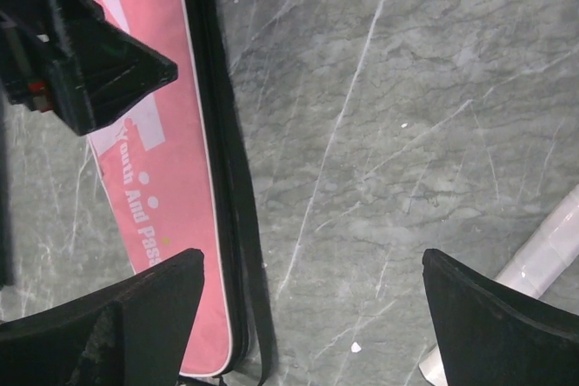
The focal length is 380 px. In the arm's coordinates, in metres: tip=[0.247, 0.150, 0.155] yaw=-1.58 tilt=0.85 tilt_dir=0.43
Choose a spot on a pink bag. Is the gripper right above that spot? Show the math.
Pink bag: pixel (170, 158)
Going straight down, the gripper lands at: (404, 211)
Gap right in the image ≈ -0.208 m
Gap up in the image ≈ 0.039 m
Image right, in the arm's axes = (cos(yaw), sin(yaw)) = (cos(-1.58), sin(-1.58)) = (-0.009, -1.000)
Image up, in the arm's axes = (-sin(yaw), cos(yaw)) = (1.000, -0.009)
Move = gap right × image right + gap up × image up = -0.208 × (-0.009, -1.000) + 0.039 × (1.000, -0.009) = (0.041, 0.208) m
Target = tip + move = (0.247, 0.150) + (0.041, 0.208) = (0.288, 0.358) m
Length of the move = √(0.041² + 0.208²) = 0.212 m
Lined up (within 0.02 m)? 0.212 ≥ 0.02, so no
